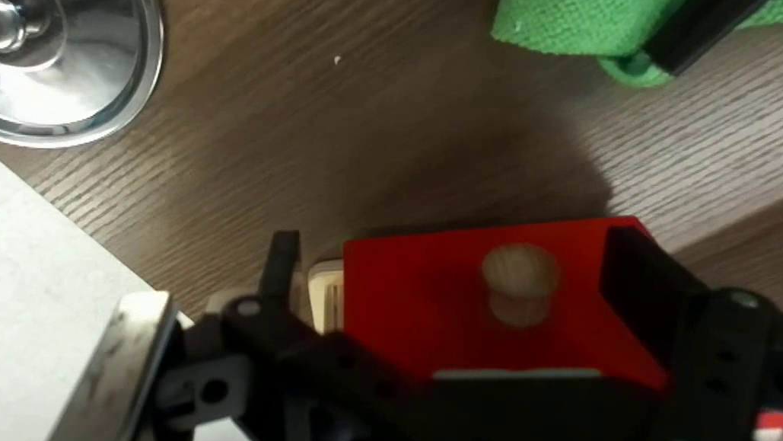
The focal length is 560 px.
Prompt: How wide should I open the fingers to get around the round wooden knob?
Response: Just about 0.9 inches.

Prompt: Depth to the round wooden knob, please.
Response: Roughly 6.4 inches.

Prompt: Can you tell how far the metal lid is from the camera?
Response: Its depth is about 7.4 inches.

